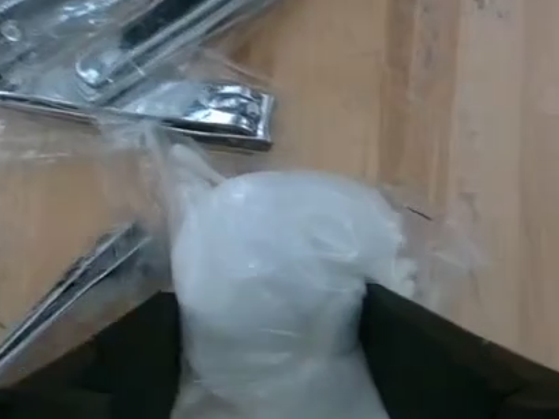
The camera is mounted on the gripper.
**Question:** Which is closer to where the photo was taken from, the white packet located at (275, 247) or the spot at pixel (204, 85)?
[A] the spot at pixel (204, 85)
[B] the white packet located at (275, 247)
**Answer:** [B] the white packet located at (275, 247)

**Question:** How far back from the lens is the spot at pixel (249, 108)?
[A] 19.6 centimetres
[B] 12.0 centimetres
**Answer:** [B] 12.0 centimetres

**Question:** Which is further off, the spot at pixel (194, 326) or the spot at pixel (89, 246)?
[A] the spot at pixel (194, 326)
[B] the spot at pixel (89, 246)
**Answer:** [B] the spot at pixel (89, 246)

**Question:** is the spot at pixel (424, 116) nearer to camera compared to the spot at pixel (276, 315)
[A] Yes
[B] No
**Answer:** [B] No

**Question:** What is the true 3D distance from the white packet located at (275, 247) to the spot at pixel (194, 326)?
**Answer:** 2.5 centimetres.

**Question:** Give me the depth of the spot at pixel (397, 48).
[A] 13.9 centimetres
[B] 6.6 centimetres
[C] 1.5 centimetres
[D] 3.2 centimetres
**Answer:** [A] 13.9 centimetres

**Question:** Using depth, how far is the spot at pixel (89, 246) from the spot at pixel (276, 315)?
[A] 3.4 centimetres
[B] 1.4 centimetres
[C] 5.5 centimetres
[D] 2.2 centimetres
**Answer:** [C] 5.5 centimetres

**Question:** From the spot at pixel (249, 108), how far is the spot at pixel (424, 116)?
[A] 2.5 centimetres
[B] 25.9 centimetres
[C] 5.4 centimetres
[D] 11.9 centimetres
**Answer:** [C] 5.4 centimetres

